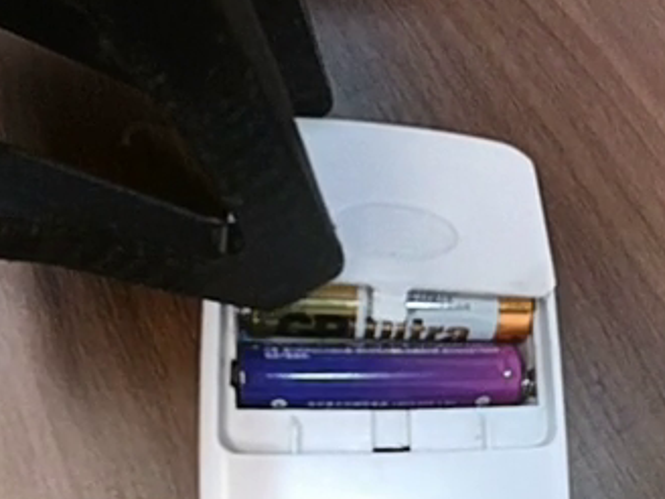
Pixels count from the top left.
Input: Range to pixel [155, 406], in cm? Roughly is fine.
Output: roughly 11 cm
Input: In three-dimensional space, how far apart are pixel [522, 366] and pixel [641, 453], in cm? Roughly is fine.
Output: roughly 3 cm
Input: How far back from the lens is pixel [643, 175], in cm? Roughly is fine.
Output: roughly 13 cm
Input: please estimate depth for pixel [641, 453]
Give it in cm. Roughly is fine.
Output: roughly 11 cm
Input: Could you tell me how far apart pixel [643, 175] and pixel [155, 406] really are, in cm? Roughly is fine.
Output: roughly 10 cm
Input: What's the camera's distance to pixel [522, 366], in cm? Roughly is fine.
Output: roughly 10 cm
Input: Estimate how far from the lens pixel [367, 406] is. Give it in cm. Roughly is fine.
Output: roughly 10 cm
